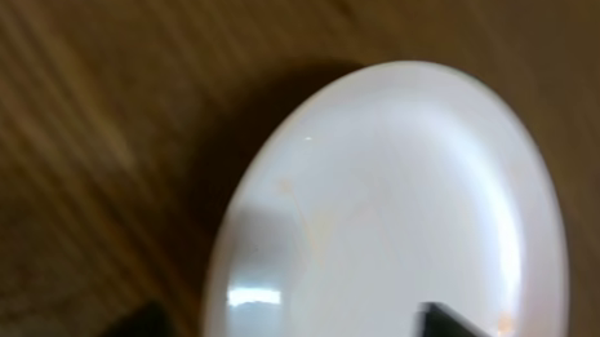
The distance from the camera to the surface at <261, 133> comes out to 182 millimetres.
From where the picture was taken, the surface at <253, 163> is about 168 millimetres away.
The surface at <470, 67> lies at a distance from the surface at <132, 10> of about 188 millimetres.
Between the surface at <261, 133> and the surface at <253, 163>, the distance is 19 millimetres.
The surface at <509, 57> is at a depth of 268 millimetres.
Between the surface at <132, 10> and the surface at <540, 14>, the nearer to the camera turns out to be the surface at <132, 10>.
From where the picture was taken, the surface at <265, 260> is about 167 millimetres away.
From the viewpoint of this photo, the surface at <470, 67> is 250 millimetres away.
